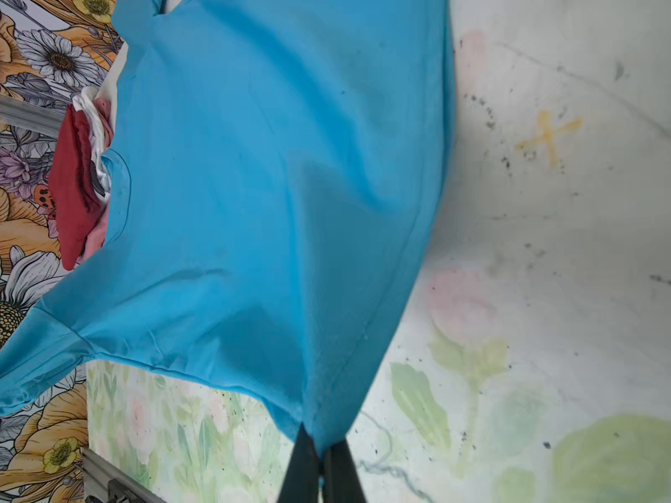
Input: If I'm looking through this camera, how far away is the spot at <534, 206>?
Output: 147 millimetres
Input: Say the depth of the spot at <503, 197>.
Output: 155 millimetres
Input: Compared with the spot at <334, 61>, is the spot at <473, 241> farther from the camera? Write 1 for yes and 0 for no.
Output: 0
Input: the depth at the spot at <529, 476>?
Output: 140 millimetres
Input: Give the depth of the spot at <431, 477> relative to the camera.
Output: 167 millimetres
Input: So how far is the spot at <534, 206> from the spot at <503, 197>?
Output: 14 millimetres
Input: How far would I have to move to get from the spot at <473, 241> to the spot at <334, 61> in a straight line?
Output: 148 millimetres
